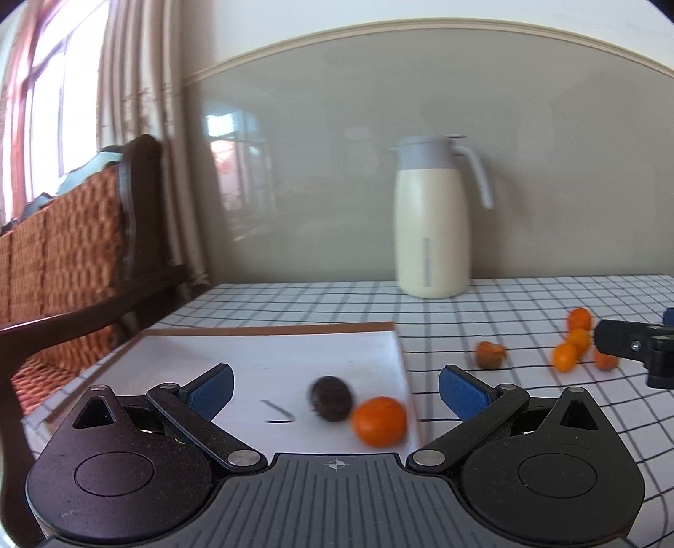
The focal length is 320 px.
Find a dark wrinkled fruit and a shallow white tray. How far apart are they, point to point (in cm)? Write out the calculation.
Dark wrinkled fruit: at (331, 398), depth ≈ 25.3 cm
Shallow white tray: at (274, 369), depth ≈ 35.1 cm
Gap across the image ≈ 6.7 cm
Depth gap = 35.1 − 25.3 = 9.8 cm
Total distance = √(gap across the image² + depth gap²) = √(6.7² + 9.8²) = 11.9 cm
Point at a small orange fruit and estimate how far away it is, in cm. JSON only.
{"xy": [380, 419], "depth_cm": 21.7}
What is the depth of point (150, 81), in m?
0.573
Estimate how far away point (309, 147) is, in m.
0.625
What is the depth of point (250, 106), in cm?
62.1
